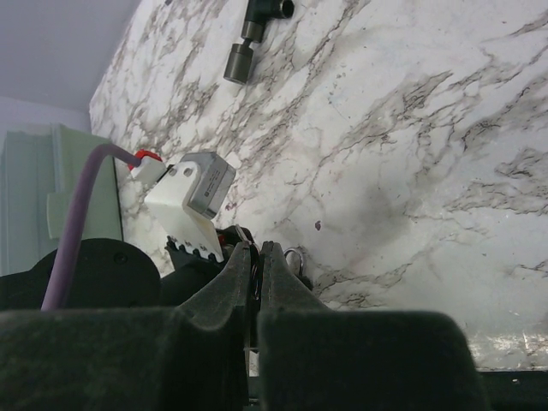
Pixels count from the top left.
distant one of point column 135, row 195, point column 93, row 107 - Point column 93, row 107
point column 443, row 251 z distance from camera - 9.7 inches
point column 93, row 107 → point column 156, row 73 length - 15.0 inches
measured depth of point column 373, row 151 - 11.4 inches
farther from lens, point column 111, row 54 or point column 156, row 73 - Point column 111, row 54
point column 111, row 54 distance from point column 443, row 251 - 33.6 inches
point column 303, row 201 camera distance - 13.7 inches
